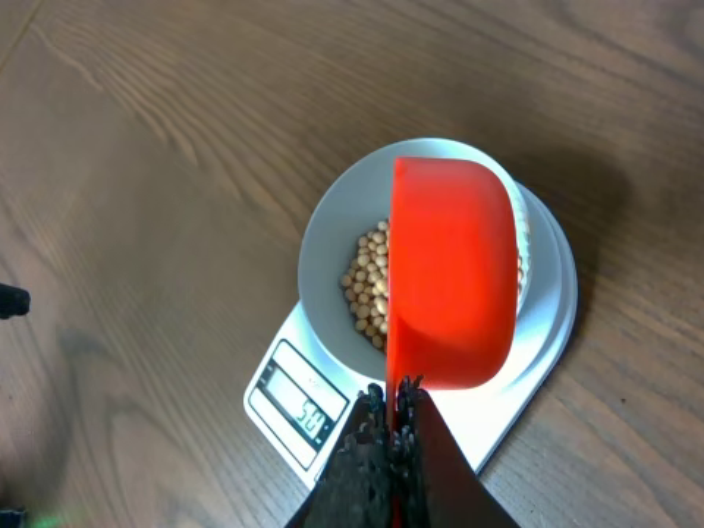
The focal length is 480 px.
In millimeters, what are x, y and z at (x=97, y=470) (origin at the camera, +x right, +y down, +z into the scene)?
(-215, 175, 415)

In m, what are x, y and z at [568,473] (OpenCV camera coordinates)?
(0.112, 0.108, 0.239)

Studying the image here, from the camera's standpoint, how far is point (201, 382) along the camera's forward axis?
38.0 cm

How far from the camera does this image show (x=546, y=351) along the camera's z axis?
233 millimetres

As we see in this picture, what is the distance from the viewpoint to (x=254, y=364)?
359mm

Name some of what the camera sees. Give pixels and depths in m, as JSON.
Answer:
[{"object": "bowl", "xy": [341, 241], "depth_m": 0.269}, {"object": "beans", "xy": [371, 282], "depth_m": 0.264}, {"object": "scoop", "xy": [451, 264], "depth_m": 0.098}]

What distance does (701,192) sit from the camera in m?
0.24

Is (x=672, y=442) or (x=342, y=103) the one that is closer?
(x=672, y=442)

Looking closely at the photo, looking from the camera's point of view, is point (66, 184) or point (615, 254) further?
point (66, 184)

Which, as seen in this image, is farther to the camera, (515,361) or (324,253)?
(324,253)

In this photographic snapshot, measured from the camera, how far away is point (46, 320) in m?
0.51

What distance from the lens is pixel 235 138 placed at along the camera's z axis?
43.3 cm

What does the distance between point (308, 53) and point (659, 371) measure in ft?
1.17

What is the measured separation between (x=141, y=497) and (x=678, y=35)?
1.609 ft

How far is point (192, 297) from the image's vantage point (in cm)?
41.0

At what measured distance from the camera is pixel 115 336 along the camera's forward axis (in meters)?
0.45

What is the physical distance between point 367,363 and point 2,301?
0.17 m

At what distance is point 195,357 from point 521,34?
1.121 ft
